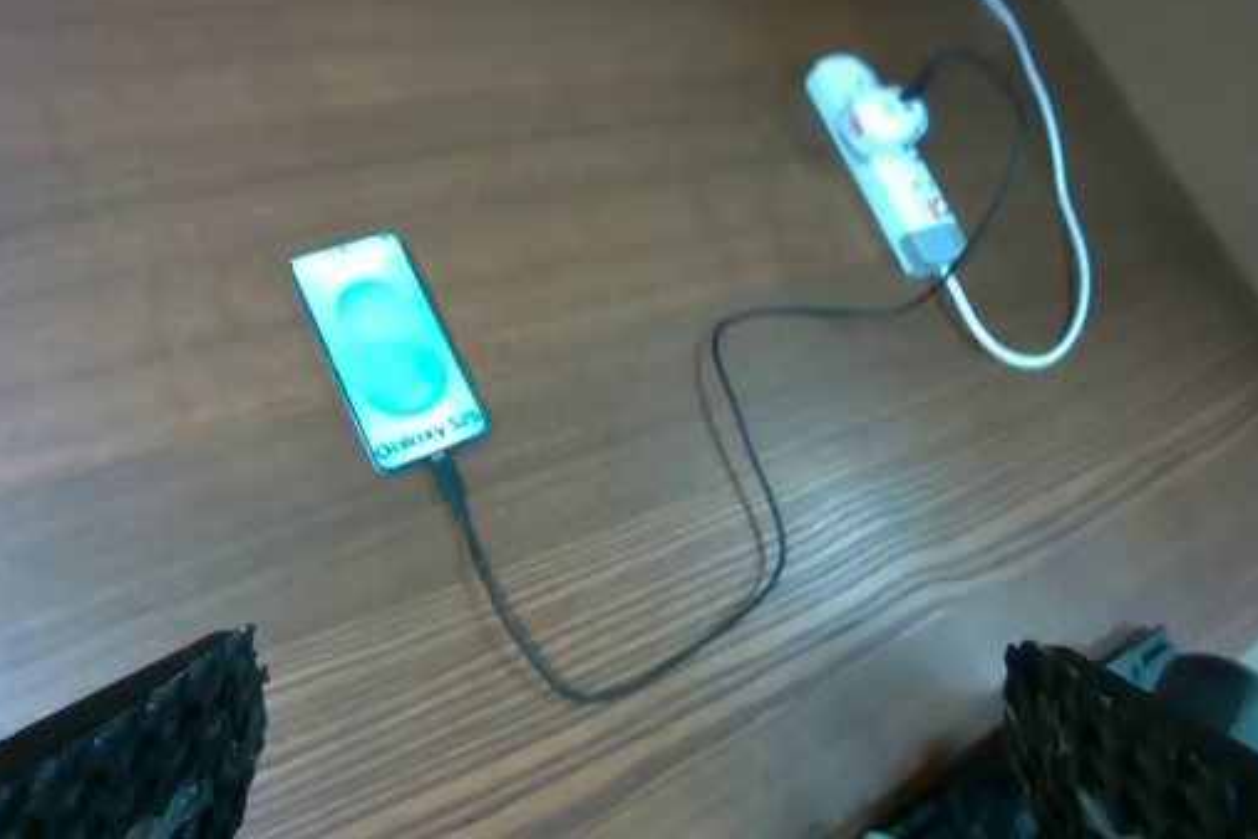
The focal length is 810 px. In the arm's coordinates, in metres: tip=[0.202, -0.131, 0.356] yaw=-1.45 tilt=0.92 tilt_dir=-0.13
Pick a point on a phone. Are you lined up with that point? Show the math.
Phone: pixel (405, 381)
Where the gripper would land, going straight down: (420, 738)
Error right in the picture ≈ -0.034 m
Error up in the picture ≈ 0.194 m
Picture right, in the arm's axes = (cos(yaw), sin(yaw)) = (cos(-1.45), sin(-1.45)) = (0.121, -0.993)
Picture up, in the arm's axes = (-sin(yaw), cos(yaw)) = (0.993, 0.121)
Move = error right * picture right + error up * picture up = -0.034 * (0.121, -0.993) + 0.194 * (0.993, 0.121) = (0.189, 0.057) m
Goal = tip + move = (0.202, -0.131) + (0.189, 0.057) = (0.391, -0.074) m
Distance to move = sqrt(0.189^2 + 0.057^2) = 0.197 m
Lined up (within 0.02 m)? 0.197 >= 0.02, so no
